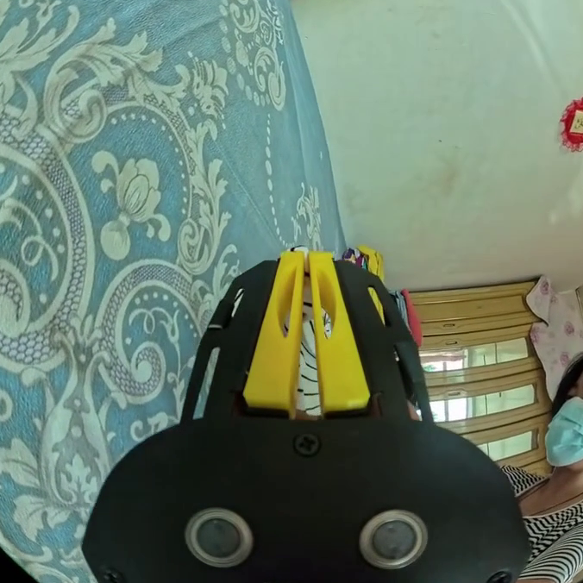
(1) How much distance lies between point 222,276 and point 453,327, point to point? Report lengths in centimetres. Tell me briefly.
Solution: They're about 252.3 cm apart.
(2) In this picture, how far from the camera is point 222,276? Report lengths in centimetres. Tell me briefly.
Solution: 27.0 cm or so.
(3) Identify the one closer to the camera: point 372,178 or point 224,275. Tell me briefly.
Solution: Point 224,275 is closer to the camera.
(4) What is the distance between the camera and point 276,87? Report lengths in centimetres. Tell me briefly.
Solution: Estimated at 39.8 cm.
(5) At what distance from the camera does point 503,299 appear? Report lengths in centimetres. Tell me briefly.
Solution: About 198.8 cm from the camera.
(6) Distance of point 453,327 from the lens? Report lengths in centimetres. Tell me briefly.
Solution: Depth: 209.6 cm.
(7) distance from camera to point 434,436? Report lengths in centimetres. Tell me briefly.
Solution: The camera is 4.9 cm from point 434,436.
